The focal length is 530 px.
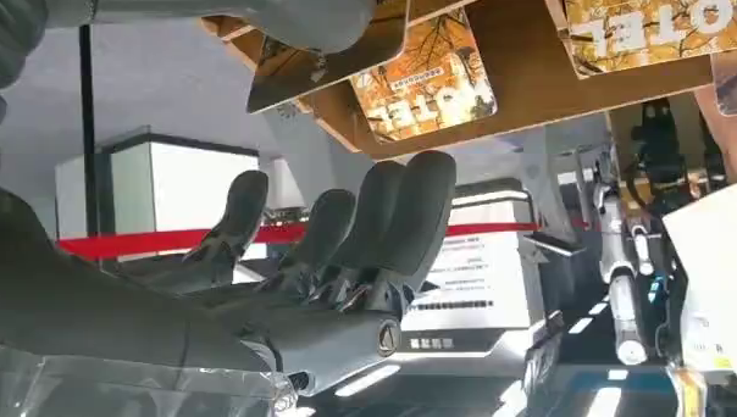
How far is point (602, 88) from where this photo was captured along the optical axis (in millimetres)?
184

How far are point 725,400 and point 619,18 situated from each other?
2.005 meters

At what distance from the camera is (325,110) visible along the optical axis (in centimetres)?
22.1

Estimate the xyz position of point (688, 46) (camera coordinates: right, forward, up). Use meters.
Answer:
(0.092, 0.151, 0.046)

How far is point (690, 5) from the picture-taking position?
0.482ft

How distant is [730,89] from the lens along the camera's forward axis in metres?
0.165

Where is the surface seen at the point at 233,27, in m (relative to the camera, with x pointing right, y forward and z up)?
(-0.046, 0.177, 0.062)

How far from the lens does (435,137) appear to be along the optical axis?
21.5 cm

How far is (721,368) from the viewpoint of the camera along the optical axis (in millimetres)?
1654

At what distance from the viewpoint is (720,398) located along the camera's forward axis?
5.616 feet

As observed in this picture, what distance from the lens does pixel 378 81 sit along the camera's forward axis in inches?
8.35

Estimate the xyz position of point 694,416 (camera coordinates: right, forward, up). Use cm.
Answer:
(103.5, 169.2, -66.1)

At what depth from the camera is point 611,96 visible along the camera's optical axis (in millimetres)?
182
